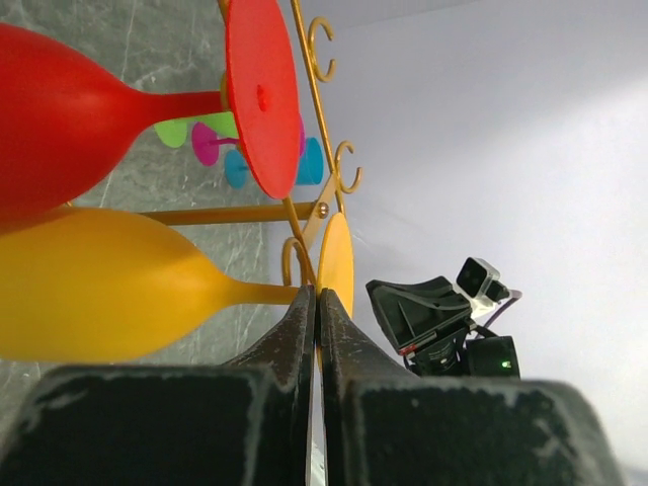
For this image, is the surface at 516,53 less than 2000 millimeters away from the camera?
Yes.
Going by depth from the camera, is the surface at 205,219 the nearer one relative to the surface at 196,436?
No.
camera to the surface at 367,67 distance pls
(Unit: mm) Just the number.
845
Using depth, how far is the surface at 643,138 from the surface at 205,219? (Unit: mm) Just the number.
779
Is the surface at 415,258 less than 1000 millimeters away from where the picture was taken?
Yes.
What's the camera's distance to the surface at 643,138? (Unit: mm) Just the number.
680
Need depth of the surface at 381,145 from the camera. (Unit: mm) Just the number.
836
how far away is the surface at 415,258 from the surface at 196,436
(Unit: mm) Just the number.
810
